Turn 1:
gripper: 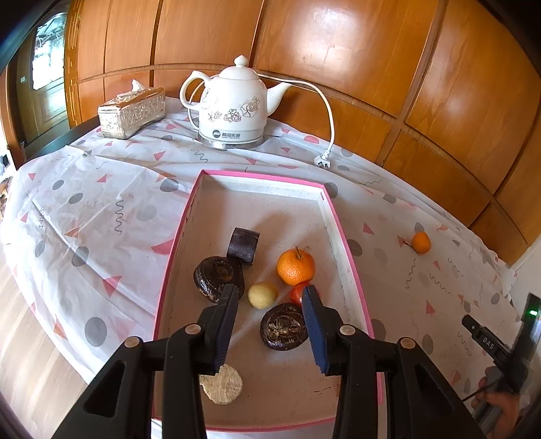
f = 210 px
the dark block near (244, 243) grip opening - 2.6cm.
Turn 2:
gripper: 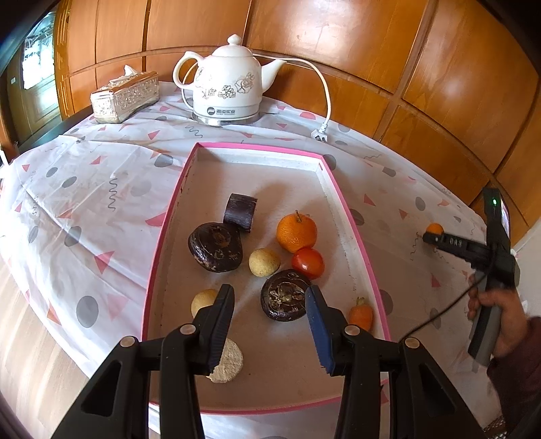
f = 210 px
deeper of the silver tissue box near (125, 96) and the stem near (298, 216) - The silver tissue box.
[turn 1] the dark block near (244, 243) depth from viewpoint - 19.5cm.
